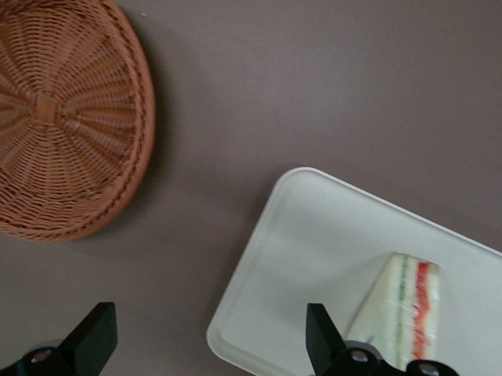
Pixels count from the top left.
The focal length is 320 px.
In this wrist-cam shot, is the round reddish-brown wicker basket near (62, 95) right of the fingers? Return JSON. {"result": false}
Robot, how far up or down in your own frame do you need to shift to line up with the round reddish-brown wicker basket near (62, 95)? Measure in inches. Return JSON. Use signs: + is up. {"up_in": 5.5}
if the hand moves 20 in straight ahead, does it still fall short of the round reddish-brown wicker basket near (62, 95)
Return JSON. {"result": false}
